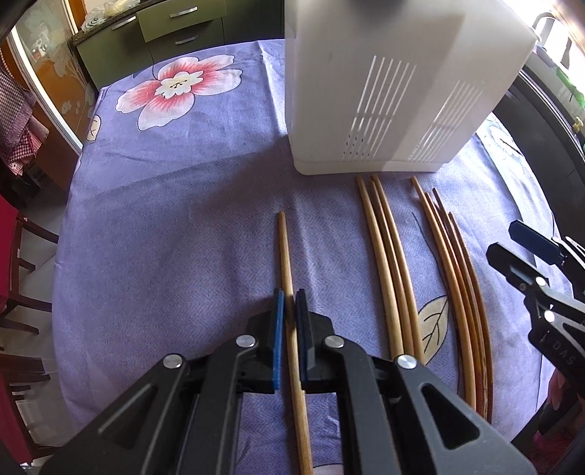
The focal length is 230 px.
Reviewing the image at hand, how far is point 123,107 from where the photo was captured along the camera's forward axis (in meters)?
0.20

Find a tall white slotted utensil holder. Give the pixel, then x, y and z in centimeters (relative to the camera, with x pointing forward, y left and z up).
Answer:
(396,78), at (8.2, -4.9, 7.5)

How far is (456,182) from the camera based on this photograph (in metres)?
0.17

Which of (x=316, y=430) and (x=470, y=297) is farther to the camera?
(x=470, y=297)

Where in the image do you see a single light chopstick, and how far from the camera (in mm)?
(284, 249), 137 mm

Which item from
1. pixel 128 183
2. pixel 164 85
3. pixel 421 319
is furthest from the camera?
pixel 164 85

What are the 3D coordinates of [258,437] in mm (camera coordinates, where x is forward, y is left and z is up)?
(95, 19, -114)

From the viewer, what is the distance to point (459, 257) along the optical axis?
0.14m

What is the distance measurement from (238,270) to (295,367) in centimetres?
6.4

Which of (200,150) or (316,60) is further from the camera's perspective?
(200,150)

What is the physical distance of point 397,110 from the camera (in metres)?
0.10

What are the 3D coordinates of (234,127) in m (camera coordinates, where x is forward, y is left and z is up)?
(0.177, 0.048, 0.093)

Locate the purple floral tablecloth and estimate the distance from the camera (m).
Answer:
(169, 203), 0.147 m

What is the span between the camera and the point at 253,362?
0.235ft

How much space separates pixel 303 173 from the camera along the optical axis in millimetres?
156

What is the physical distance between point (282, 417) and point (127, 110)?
1.077 ft

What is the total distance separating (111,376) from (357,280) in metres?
0.18

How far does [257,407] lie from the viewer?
103mm

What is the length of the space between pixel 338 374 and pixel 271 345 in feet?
0.09

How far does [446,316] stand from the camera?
0.13m
